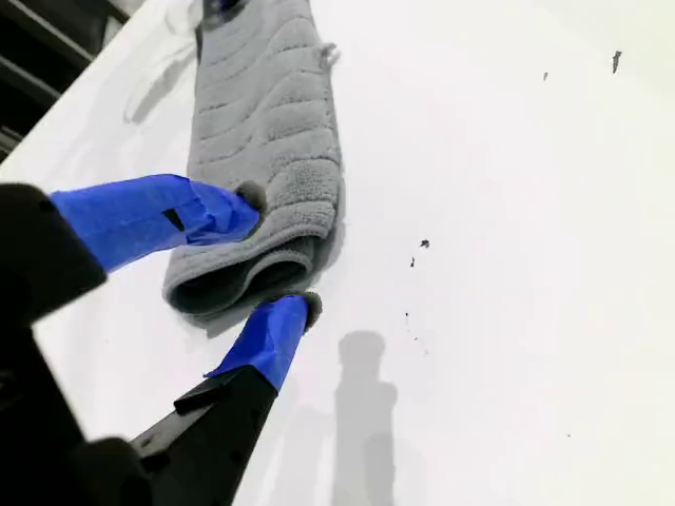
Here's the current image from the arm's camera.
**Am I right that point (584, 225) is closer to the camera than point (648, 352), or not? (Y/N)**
N

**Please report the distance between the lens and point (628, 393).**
about 12.4 centimeters

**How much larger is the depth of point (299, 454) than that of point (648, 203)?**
about 3.2 centimeters

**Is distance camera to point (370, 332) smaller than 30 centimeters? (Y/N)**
Y

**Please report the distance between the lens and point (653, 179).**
about 14.1 centimeters

